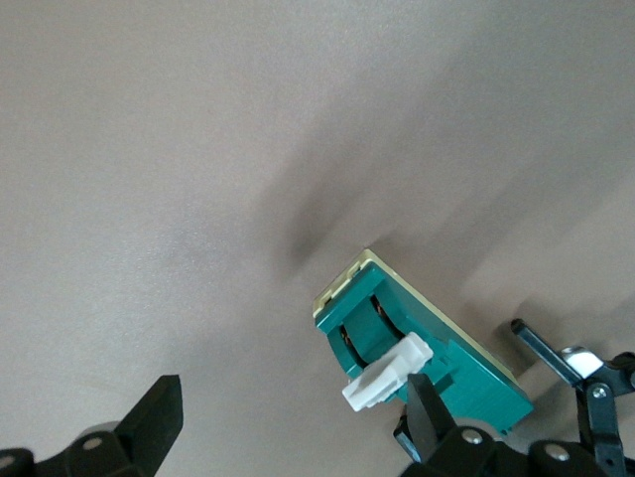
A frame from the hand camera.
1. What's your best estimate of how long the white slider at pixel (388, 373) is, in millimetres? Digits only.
43
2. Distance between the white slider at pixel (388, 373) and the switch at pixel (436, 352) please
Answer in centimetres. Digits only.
2.8
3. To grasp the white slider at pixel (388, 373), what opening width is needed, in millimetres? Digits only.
14
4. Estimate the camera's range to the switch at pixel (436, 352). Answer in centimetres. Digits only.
17.2
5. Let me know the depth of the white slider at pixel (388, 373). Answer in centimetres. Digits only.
15.8
